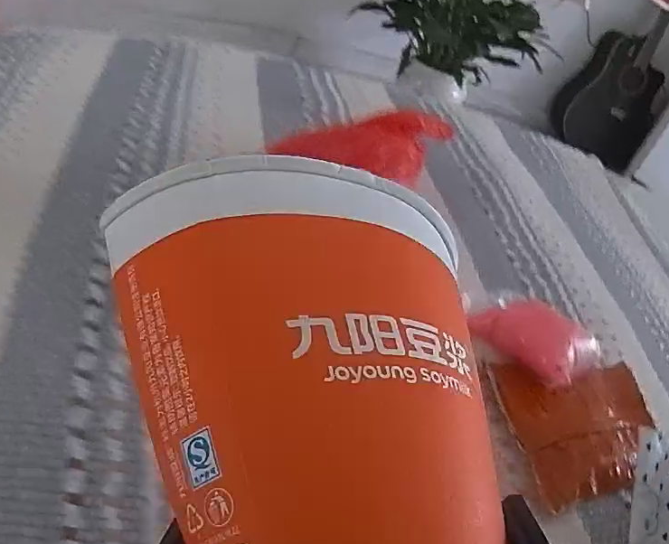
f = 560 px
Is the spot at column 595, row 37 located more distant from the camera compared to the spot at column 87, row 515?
yes
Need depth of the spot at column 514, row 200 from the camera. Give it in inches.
16.3 inches
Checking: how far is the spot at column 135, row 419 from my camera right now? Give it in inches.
7.1 inches
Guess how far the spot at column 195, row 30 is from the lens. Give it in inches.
60.8 inches
